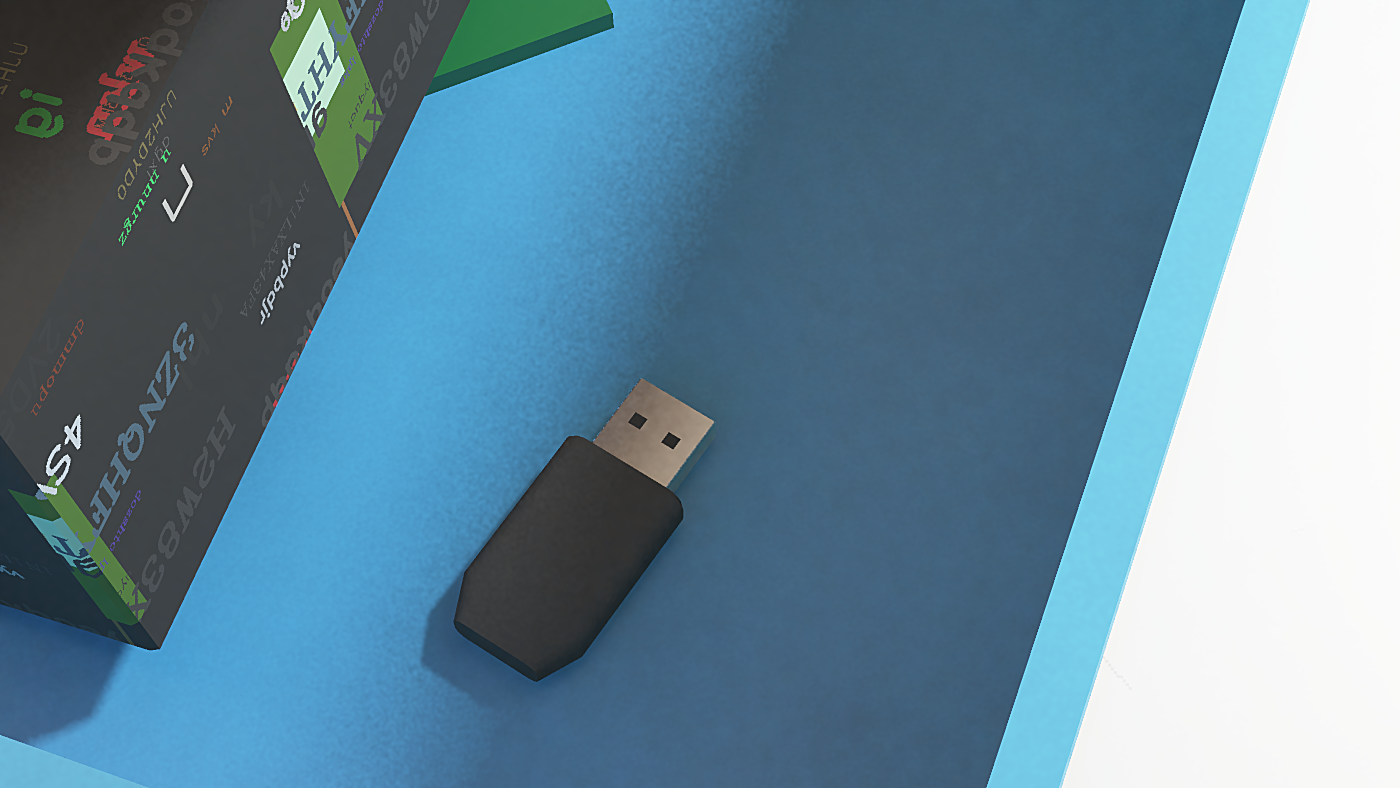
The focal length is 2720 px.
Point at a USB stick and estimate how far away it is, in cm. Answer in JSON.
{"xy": [582, 535], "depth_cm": 34.8}
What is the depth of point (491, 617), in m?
0.344
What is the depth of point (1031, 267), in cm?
37.3
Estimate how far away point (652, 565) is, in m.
0.354
